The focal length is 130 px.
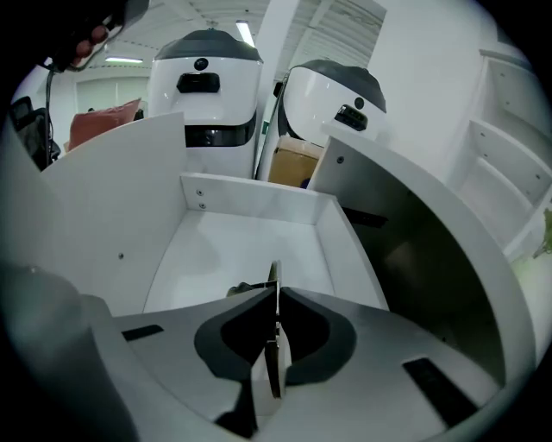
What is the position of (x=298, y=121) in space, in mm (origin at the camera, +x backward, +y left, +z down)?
(-479, -93, -451)

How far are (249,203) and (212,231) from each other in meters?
0.090

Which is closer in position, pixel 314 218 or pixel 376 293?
pixel 376 293

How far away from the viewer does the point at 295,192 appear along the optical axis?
23.9 cm

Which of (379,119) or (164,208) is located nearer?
(164,208)

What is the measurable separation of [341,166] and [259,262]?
234mm

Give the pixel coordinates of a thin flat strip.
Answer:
(273, 275)

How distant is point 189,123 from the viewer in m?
0.400

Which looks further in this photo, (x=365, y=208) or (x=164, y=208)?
(x=365, y=208)

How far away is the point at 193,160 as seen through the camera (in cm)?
52.0

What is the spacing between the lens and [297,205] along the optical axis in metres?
0.264

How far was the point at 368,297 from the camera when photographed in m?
0.127

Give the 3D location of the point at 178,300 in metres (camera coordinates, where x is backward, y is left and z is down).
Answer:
(-0.140, 0.140, 0.108)

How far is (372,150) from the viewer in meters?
0.086

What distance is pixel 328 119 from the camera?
1.468ft

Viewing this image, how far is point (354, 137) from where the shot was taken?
4.27 inches

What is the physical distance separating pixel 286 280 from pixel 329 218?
0.141 metres

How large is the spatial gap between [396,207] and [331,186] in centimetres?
24.7
